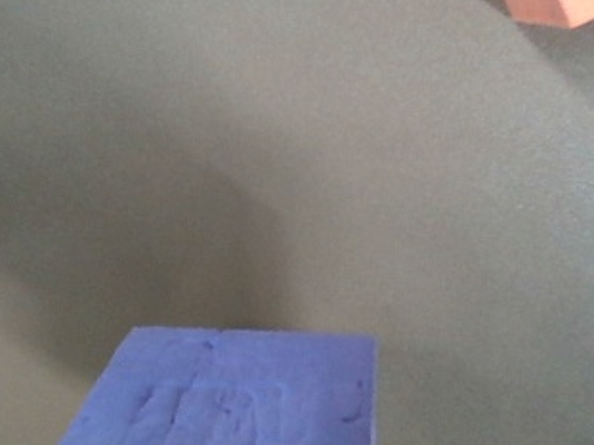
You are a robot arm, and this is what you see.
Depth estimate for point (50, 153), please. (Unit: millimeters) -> 215
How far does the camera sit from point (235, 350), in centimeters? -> 17.0
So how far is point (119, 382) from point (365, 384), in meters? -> 0.052
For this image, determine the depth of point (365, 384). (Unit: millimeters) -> 154
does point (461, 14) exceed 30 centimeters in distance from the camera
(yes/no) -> no
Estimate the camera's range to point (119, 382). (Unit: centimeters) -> 15.6
